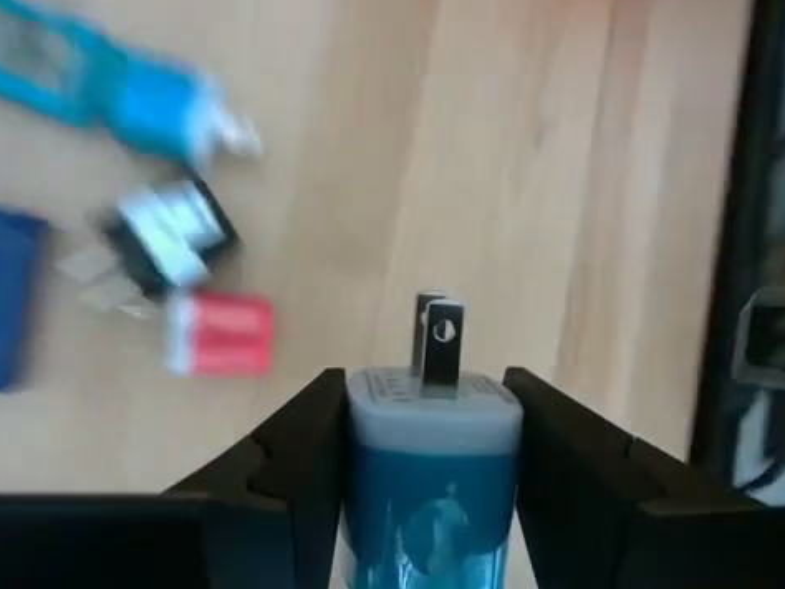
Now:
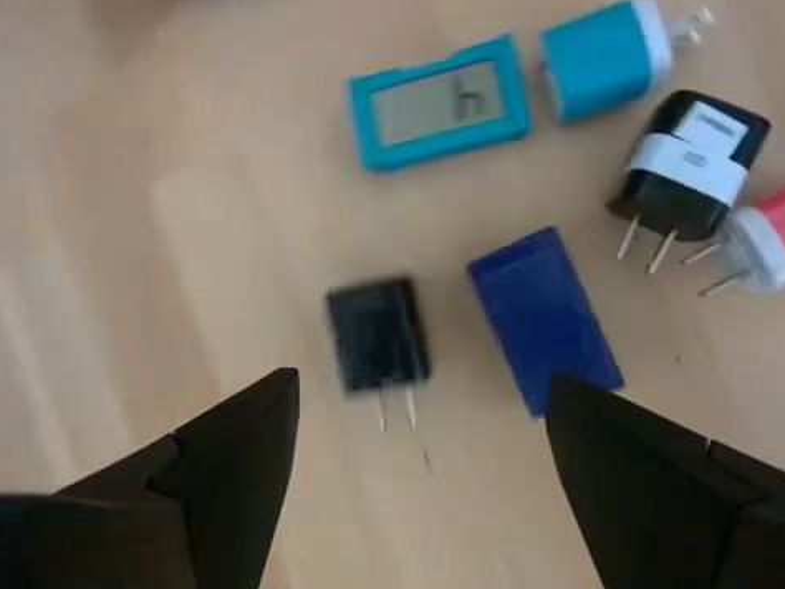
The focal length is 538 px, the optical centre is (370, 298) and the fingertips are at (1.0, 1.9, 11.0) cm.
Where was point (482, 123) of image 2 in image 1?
[38, 86]
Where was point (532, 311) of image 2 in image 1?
out of view
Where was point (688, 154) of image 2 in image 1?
[164, 221]
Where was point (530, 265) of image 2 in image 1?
out of view
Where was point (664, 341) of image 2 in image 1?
[88, 376]
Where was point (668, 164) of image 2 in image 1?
[146, 220]
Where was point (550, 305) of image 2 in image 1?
out of view
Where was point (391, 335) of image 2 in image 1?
out of view
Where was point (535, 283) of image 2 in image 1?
out of view
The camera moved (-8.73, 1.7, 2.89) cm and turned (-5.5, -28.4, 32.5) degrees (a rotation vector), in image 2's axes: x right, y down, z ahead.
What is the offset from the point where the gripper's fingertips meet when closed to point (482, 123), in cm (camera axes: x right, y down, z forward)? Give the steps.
Same point in image 1: (38, 86)
Lens distortion: small
Corrected for the turn = (38, 86) rotated by (5.5, 28.4, -32.5) degrees = (262, 185)
Parallax in x = 262 - 482 = -220 px
Pixels from centre = 262 - 370 = -108 px
Depth = (focal length * move right - pixels from centre * move ahead) / parallax = (538 * (-8.73) - (-108) * 2.89) / (-220) = (-4696.74 - (-312.12)) / (-220) = -4384.62 / (-220) = 19.9 cm
Right of the camera = (x - centre x) * depth / focal length = (482 - 370) * 19.9 / 538 = 4.1 cm
Down from the camera = (y - centre y) * depth / focal length = (123 - 298) * 19.9 / 538 = -6.5 cm
Offset = (right, down, depth) - fingertips = (4.1, -6.5, 19.9) - (1.0, 1.9, 11.0) = (3.1, -8.4, 8.9) cm
Would the fingertips close on that exact spot? no
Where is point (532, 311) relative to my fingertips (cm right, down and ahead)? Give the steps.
Same point in image 1: out of view, so can't triangulate
Depth by eye: about 19.1 cm
Right of the camera = (x - centre x) * depth / focal length = (532 - 370) * 19.1 / 538 = 5.8 cm
Down from the camera = (y - centre y) * depth / focal length = (311 - 298) * 19.1 / 538 = 0.5 cm
Offset = (right, down, depth) - fingertips = (5.8, 0.5, 19.1) - (1.0, 1.9, 11.0) = (4.8, -1.4, 8.1) cm
Would the fingertips close on that exact spot? no
